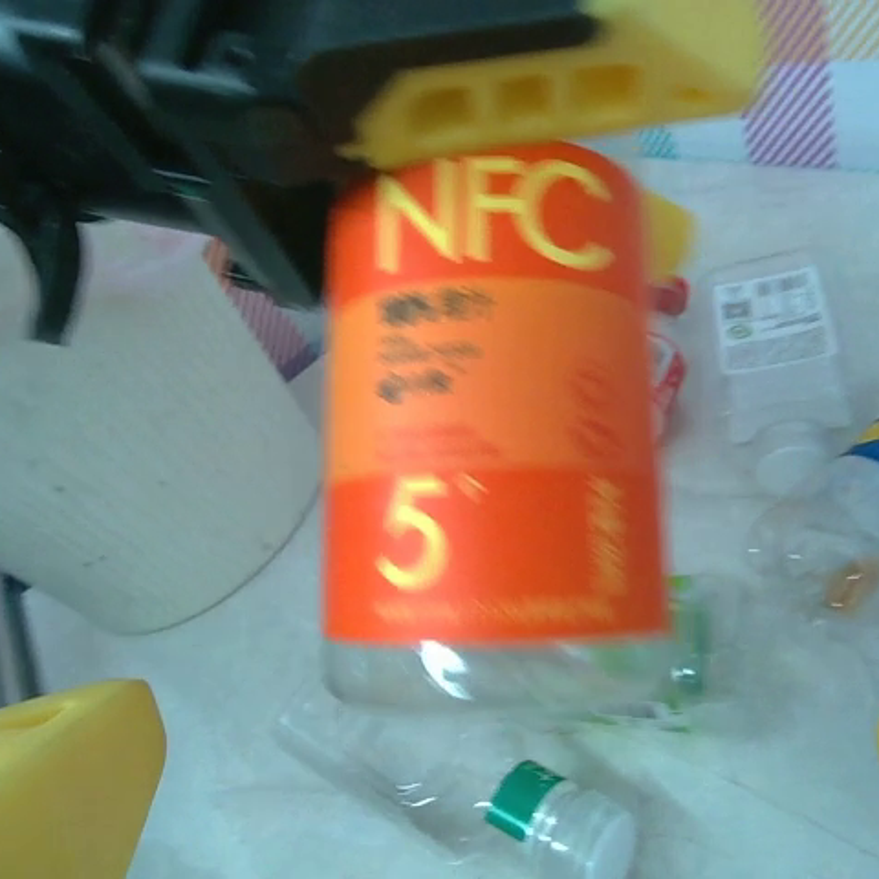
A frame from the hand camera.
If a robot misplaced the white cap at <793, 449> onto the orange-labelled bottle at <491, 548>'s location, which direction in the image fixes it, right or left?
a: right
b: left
a
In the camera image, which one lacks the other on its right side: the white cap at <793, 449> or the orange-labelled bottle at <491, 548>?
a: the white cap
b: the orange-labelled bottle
a
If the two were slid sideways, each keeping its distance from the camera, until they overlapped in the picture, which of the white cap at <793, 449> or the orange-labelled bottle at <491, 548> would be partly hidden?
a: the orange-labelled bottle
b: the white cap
b
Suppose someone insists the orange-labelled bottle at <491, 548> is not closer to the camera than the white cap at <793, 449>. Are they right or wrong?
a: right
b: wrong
b
